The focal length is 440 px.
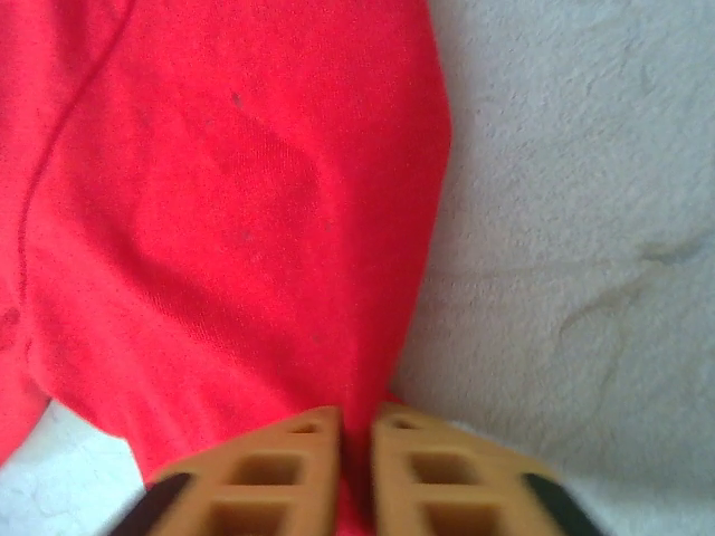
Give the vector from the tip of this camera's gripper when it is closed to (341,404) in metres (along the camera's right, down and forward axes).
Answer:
(-0.004, -0.002, 0.008)

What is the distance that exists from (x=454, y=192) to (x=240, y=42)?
0.051 meters

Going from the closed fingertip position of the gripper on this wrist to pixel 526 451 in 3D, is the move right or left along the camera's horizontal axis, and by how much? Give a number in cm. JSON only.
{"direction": "right", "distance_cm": 3.4}

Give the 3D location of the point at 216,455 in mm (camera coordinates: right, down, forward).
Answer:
(-22, 30, 69)

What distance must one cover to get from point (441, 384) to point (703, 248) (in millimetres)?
52

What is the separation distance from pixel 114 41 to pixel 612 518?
0.483ft

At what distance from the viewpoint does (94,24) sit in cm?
10.3

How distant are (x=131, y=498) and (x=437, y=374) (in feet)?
0.584

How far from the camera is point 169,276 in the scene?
0.374ft

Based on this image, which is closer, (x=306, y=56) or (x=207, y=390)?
(x=306, y=56)

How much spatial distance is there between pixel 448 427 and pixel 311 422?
0.025 m

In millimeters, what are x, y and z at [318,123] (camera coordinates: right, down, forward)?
(-7, -27, 83)

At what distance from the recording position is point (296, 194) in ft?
0.300

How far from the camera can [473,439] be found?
0.074 m

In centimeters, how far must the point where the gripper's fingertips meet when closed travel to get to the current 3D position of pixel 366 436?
1.0

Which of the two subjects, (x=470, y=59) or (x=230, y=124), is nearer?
(x=470, y=59)

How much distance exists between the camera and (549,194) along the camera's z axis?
7.1 centimetres

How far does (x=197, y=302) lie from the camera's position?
112 mm

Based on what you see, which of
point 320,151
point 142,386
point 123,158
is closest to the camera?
point 320,151

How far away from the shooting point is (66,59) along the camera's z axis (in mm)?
109

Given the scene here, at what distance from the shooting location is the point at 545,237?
74 millimetres

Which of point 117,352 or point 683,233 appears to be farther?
point 117,352

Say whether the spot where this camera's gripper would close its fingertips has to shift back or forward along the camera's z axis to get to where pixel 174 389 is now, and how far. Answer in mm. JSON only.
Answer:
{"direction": "forward", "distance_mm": 34}

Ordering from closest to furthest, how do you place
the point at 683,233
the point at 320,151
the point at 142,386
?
the point at 683,233 → the point at 320,151 → the point at 142,386

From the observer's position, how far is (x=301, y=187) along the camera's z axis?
9.1cm

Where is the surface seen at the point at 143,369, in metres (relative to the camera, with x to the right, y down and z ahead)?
(-0.064, 0.031, 0.133)

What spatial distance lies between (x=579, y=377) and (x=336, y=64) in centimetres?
7.1
